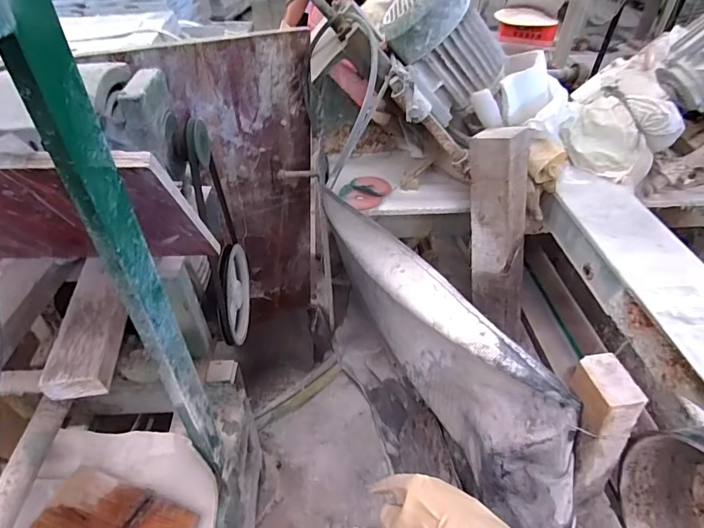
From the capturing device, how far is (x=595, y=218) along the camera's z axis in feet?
2.475

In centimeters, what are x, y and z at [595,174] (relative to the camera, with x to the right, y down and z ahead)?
(49.2, -18.1, 85.3)

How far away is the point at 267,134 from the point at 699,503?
1033 millimetres

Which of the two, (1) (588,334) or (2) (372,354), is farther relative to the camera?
(2) (372,354)

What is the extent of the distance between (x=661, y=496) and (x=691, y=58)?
0.775 metres

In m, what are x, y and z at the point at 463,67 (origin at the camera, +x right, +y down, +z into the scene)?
(0.198, -0.351, 0.752)

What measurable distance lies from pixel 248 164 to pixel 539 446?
0.848 m

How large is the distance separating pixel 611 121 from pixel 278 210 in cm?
81.5

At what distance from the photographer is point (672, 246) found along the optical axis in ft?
2.317

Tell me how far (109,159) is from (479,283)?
0.735 meters

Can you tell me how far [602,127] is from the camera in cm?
84.9

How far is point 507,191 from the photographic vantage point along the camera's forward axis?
0.769m

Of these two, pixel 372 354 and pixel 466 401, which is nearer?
pixel 466 401

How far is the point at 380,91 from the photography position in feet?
2.535

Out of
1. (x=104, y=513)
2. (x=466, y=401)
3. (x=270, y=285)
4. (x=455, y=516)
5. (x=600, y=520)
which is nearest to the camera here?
(x=455, y=516)

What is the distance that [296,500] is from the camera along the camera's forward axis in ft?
3.574

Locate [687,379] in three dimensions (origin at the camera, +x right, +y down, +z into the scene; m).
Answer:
(0.419, 0.144, 0.528)

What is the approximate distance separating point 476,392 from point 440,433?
0.270m

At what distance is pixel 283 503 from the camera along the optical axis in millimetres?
1086

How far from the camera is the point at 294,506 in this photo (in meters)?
1.077

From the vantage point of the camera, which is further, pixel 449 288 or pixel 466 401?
pixel 466 401

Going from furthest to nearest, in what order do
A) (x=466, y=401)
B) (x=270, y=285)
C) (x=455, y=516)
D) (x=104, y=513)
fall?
(x=270, y=285) → (x=466, y=401) → (x=104, y=513) → (x=455, y=516)

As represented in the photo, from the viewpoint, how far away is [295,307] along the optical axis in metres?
1.537
